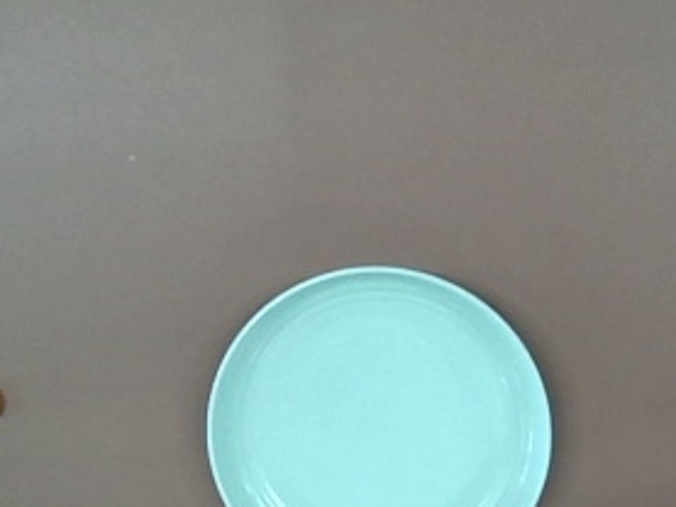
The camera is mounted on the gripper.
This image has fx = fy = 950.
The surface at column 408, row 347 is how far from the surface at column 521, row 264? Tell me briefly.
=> About 81 mm, straight-line.
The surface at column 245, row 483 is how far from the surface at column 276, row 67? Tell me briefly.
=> About 244 mm, straight-line.
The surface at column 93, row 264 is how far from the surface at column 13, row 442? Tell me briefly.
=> About 125 mm, straight-line.
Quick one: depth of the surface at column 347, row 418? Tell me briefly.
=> 558 mm.
